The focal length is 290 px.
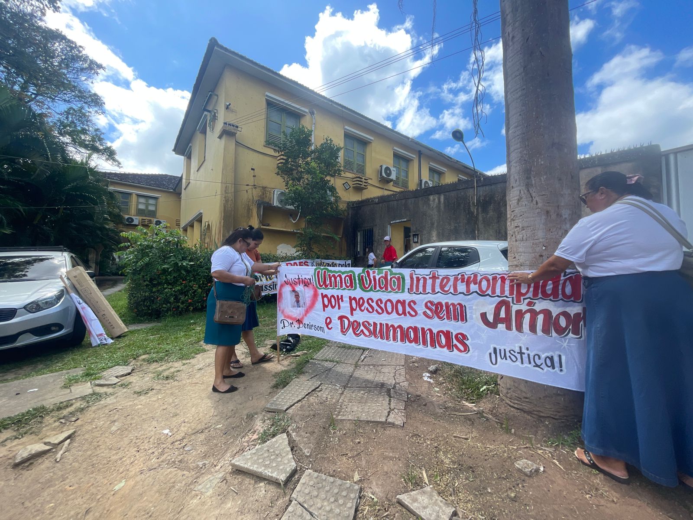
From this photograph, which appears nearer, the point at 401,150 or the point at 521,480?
the point at 521,480

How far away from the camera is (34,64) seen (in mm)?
12828

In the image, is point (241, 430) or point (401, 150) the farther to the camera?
point (401, 150)

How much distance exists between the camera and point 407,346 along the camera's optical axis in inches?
105

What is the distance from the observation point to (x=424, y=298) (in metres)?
2.58

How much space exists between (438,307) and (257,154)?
9.84 m

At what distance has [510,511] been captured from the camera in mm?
1458

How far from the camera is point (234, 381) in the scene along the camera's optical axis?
322 centimetres

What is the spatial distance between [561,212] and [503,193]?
6056 millimetres

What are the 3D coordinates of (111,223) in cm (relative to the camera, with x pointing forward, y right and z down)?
(1389, -1129, -174)

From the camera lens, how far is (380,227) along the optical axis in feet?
34.7

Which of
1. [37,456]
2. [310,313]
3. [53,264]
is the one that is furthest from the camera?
[53,264]

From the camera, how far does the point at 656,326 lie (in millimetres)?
1511

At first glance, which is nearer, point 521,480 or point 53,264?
point 521,480

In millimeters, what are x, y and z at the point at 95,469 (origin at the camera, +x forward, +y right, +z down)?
(2000, -1739, 1451)

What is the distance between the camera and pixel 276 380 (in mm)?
3123

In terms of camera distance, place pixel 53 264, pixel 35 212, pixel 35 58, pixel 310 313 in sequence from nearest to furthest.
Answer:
pixel 310 313
pixel 53 264
pixel 35 212
pixel 35 58

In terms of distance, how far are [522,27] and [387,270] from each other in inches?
87.4

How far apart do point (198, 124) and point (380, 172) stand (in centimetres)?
884

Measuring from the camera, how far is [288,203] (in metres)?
9.65

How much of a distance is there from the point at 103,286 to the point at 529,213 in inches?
706

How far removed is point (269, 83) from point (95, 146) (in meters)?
12.7

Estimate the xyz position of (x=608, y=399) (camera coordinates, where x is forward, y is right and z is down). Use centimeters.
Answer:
(163, 149, 79)
